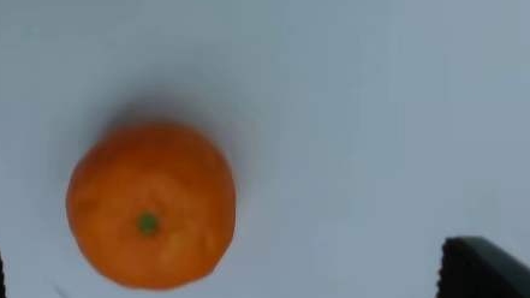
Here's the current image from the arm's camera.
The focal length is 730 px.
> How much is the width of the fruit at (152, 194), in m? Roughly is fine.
About 0.07 metres.
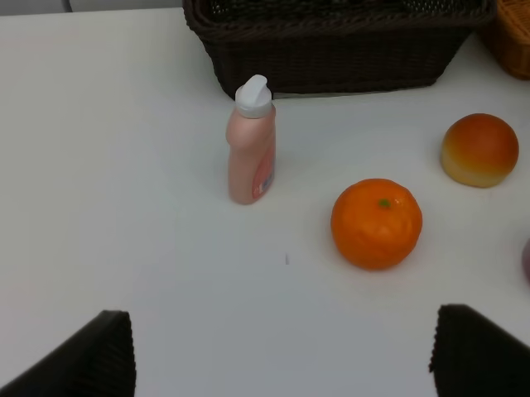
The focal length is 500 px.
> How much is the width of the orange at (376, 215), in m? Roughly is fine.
About 0.07 metres.
